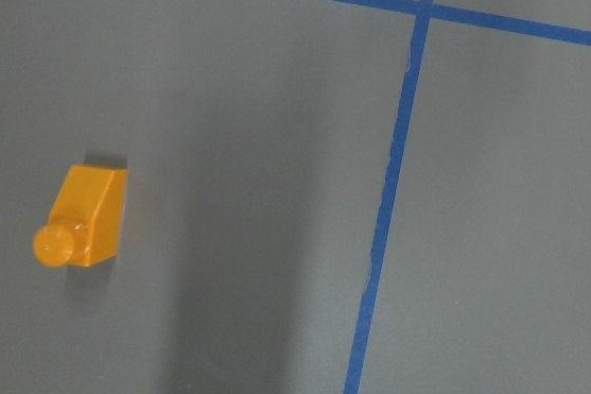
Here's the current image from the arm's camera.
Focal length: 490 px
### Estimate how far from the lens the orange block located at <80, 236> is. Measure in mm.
From the viewpoint of this photo, the orange block located at <80, 236> is 316 mm away.

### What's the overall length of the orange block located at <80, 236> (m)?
The true length of the orange block located at <80, 236>, not its pixel size, is 0.067 m.

